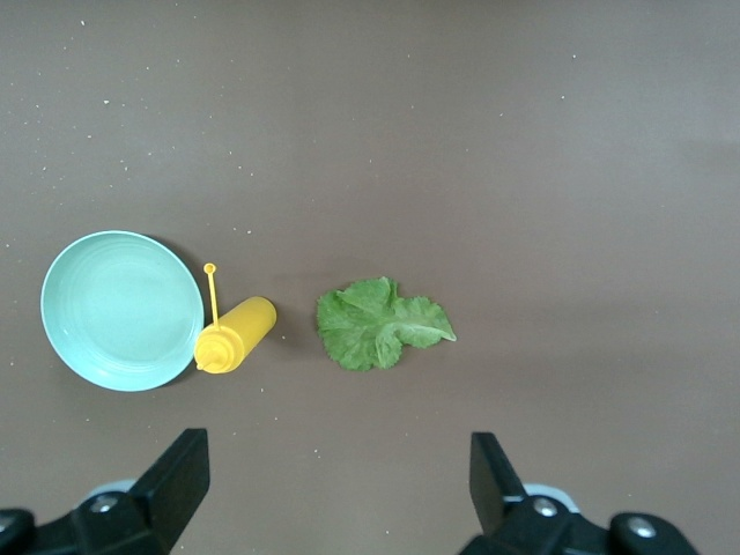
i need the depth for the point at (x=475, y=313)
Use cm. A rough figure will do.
Close to 55 centimeters.

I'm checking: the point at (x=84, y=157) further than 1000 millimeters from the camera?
No

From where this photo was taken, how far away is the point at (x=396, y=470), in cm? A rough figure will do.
Somewhere near 59 centimeters.

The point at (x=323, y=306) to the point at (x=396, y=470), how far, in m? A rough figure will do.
Close to 0.24 meters.

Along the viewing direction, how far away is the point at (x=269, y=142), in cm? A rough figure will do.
Its depth is about 52 centimeters.

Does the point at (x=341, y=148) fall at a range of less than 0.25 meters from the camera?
No

